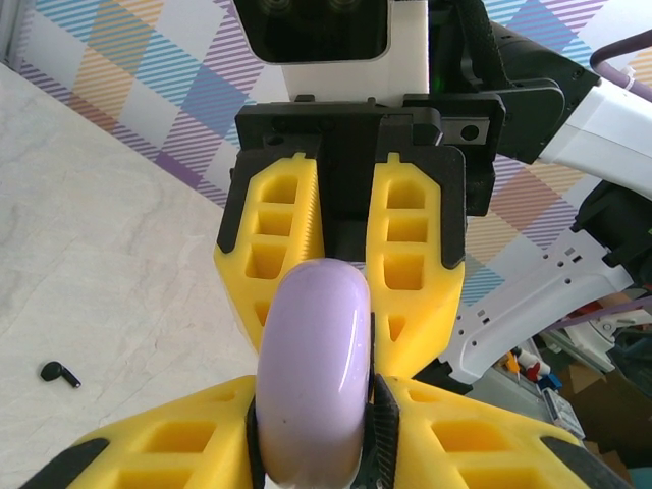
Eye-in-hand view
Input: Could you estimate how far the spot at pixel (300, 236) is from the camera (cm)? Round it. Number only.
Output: 11
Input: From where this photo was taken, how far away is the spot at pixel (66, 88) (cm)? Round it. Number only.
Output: 70
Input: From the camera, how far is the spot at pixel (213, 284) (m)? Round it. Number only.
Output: 0.54
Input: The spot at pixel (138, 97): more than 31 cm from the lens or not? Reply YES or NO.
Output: YES
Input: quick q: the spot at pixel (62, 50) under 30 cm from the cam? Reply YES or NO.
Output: NO
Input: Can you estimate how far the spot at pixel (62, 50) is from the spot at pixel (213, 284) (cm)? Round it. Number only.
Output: 50
